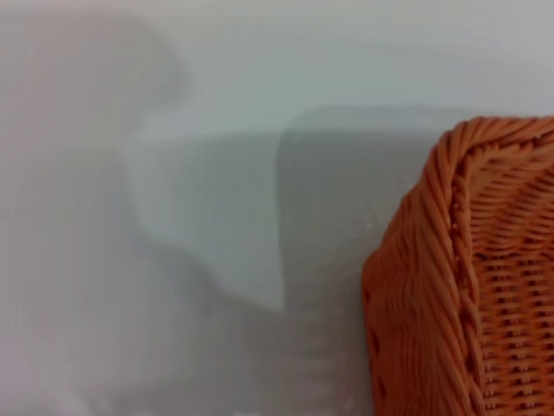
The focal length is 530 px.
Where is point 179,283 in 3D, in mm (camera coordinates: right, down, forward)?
(-41, 33, 237)

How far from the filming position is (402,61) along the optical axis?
11.59 inches

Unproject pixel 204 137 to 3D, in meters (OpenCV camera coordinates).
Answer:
(-0.032, -0.035, 0.255)

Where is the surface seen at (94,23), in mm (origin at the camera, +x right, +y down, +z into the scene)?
(-85, -90, 256)

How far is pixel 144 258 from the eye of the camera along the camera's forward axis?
23.6cm

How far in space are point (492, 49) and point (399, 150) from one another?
0.305ft

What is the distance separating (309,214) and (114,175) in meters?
0.094

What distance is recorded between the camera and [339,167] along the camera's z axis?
0.889 feet

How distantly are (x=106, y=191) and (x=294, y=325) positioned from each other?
106 mm

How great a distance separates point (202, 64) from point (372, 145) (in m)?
0.097

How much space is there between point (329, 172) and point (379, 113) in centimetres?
4.6

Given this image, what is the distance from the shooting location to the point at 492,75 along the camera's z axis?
12.16 inches

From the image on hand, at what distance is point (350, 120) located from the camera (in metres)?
0.278

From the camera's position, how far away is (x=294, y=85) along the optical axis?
274mm

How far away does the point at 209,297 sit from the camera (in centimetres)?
23.9

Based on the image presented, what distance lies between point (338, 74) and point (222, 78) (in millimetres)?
63

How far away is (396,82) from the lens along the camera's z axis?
29.1 cm

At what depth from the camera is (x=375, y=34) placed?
0.294 metres
